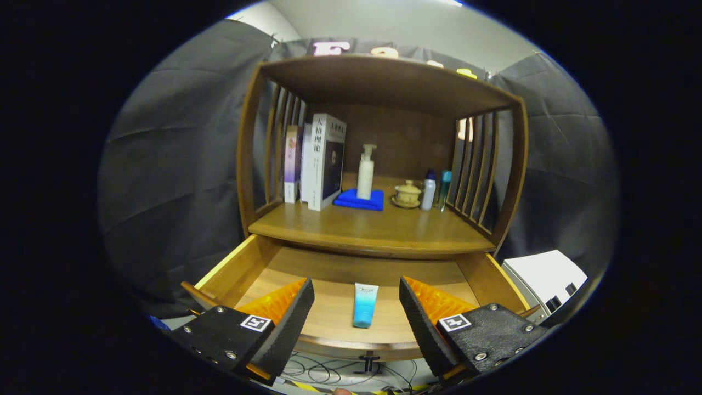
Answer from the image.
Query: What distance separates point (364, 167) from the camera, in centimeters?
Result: 50.1 centimeters
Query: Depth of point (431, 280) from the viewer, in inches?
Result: 13.6 inches
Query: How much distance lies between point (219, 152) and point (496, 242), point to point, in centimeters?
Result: 114.0 centimeters
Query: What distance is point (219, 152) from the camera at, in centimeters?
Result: 67.3 centimeters
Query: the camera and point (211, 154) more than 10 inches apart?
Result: yes
